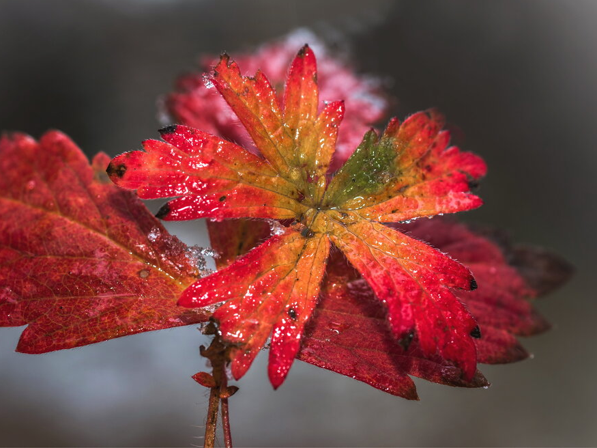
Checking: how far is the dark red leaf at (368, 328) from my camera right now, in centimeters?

Looks like 6.2 centimeters.

